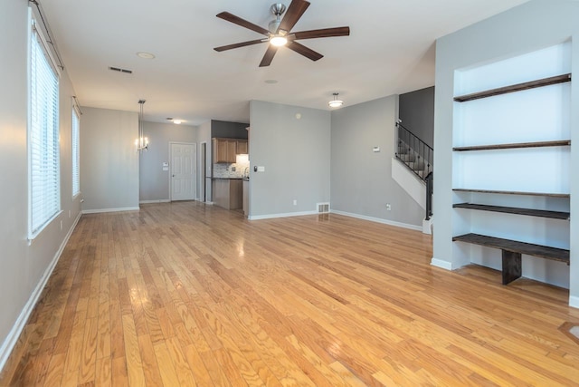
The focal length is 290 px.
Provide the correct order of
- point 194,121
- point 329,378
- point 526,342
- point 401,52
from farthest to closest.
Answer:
point 194,121, point 401,52, point 526,342, point 329,378

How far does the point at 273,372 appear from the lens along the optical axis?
161 centimetres

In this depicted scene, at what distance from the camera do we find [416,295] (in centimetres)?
263

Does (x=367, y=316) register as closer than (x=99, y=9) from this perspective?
Yes

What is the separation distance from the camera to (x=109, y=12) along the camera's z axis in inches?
117

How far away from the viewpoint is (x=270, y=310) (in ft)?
7.70

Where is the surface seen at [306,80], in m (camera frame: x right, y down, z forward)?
(0.30, -2.01, 5.10)

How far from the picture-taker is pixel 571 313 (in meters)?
2.32

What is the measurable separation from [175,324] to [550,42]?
4.00 m

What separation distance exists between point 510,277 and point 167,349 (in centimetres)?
325

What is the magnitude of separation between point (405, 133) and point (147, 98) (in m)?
6.25

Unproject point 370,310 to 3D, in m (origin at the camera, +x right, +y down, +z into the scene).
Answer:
(0.66, 0.96, 2.35)

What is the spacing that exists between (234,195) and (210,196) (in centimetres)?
171

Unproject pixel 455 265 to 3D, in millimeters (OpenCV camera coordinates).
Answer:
(1955, 842, 3381)

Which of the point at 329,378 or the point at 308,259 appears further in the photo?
the point at 308,259

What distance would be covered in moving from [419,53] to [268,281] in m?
3.57

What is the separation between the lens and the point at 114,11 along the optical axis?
2945mm

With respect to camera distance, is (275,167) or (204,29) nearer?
(204,29)

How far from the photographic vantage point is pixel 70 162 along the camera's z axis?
501 cm

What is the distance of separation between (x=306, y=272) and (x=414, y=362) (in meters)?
1.64

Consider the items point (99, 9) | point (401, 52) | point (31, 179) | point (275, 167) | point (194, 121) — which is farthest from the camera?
point (194, 121)

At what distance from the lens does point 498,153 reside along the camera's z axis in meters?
3.16

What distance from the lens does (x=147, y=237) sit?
4805 mm
